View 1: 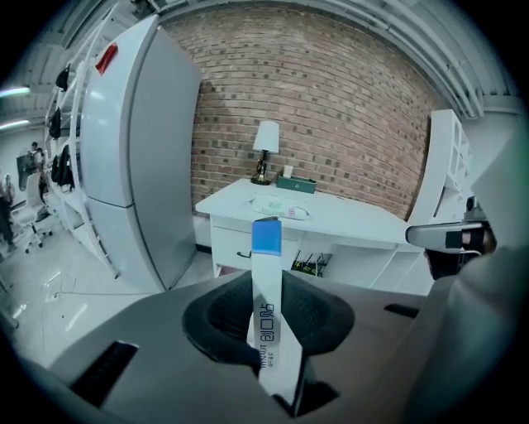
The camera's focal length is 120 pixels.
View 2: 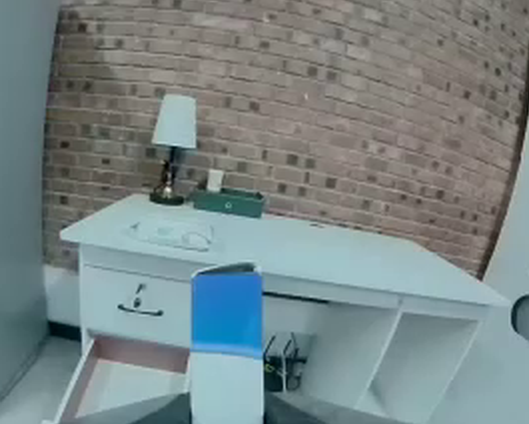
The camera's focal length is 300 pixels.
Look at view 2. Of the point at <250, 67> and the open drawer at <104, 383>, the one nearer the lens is the open drawer at <104, 383>.
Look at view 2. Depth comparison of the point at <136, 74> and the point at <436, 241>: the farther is the point at <436, 241>.
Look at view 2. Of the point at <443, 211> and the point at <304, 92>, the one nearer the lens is the point at <304, 92>.
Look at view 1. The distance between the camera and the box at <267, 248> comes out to 0.091 m.
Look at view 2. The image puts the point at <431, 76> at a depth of 1.290 m.
